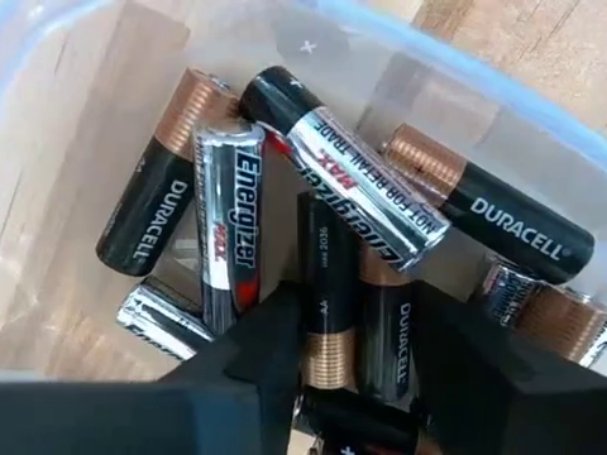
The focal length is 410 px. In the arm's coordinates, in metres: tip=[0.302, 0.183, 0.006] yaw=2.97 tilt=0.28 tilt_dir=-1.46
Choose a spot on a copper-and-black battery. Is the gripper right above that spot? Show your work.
Copper-and-black battery: at (326, 239)
Where the gripper would land: (358, 301)
Offset right in the picture ≈ -0.006 m
Offset up in the picture ≈ 0.018 m
Picture right, in the arm's axes = (cos(yaw), sin(yaw)) = (cos(2.97), sin(2.97)) = (-0.985, 0.171)
Picture up, in the arm's axes = (-sin(yaw), cos(yaw)) = (-0.171, -0.985)
Move = offset right · picture right + offset up · picture up = -0.006 · (-0.985, 0.171) + 0.018 · (-0.171, -0.985) = (0.003, -0.019) m
Goal = tip + move = (0.302, 0.183) + (0.003, -0.019) = (0.305, 0.164) m
Length of the move = √(0.003² + (-0.019)²) = 0.019 m
Lined up (within 0.02 m)? 0.019 < 0.02, so yes
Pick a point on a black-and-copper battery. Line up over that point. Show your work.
Black-and-copper battery: at (526, 233)
Where the gripper would land: (358, 301)
Offset right in the picture ≈ 0.036 m
Offset up in the picture ≈ 0.019 m
Picture right, in the arm's axes = (cos(yaw), sin(yaw)) = (cos(2.97), sin(2.97)) = (-0.985, 0.171)
Picture up, in the arm's axes = (-sin(yaw), cos(yaw)) = (-0.171, -0.985)
Move = offset right · picture right + offset up · picture up = 0.036 · (-0.985, 0.171) + 0.019 · (-0.171, -0.985) = (-0.039, -0.013) m
Goal = tip + move = (0.302, 0.183) + (-0.039, -0.013) = (0.263, 0.170) m
Length of the move = √((-0.039)² + (-0.013)²) = 0.041 m
Lined up already (within 0.02 m)? 0.041 ≥ 0.02, so no
